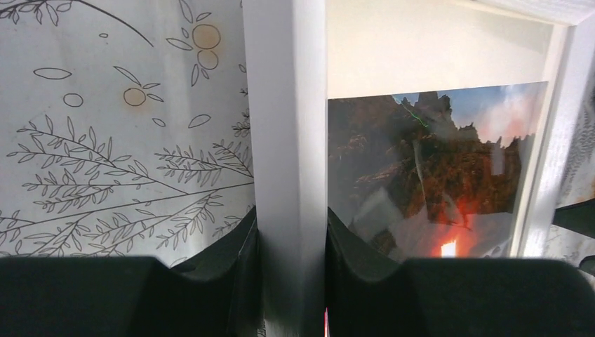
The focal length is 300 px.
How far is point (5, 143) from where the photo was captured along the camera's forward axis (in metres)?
0.12

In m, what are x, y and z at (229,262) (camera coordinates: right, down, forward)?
(-0.018, 0.023, 0.078)

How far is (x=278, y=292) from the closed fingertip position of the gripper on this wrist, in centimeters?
4.6

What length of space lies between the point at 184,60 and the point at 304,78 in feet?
0.25

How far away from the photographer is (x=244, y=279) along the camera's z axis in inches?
3.46

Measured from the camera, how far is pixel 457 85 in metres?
0.22

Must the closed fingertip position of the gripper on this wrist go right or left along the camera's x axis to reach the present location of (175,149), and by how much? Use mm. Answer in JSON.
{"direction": "left", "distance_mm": 58}

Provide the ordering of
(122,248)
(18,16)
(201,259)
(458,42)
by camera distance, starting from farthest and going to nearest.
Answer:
(458,42) > (122,248) > (18,16) > (201,259)

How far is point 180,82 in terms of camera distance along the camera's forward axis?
138 millimetres

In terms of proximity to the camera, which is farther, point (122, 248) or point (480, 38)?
point (480, 38)

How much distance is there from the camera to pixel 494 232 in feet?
0.99

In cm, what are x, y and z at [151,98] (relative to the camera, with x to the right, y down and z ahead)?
(-6.6, -3.3, 13.4)

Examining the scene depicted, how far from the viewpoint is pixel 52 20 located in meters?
0.11

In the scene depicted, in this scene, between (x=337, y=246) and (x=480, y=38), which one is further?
(x=480, y=38)

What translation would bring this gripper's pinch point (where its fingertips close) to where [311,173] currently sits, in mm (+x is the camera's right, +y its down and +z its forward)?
(6, -18, -53)

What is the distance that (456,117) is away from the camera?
0.23 m

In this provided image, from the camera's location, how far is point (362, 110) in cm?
18.2

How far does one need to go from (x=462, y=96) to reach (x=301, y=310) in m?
0.20

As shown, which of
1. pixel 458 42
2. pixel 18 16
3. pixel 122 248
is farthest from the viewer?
pixel 458 42

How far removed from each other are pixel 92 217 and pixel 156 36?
0.09 meters

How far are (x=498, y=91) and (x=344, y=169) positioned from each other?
0.531ft

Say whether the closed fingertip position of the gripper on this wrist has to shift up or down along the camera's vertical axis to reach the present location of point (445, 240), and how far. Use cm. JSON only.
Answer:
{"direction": "down", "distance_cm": 4.1}

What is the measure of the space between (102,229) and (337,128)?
13.1cm

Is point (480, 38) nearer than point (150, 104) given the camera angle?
No

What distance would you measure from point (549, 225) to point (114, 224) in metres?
0.42

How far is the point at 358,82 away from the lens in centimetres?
17.5

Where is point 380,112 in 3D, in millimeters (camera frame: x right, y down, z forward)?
(51, -37, 189)
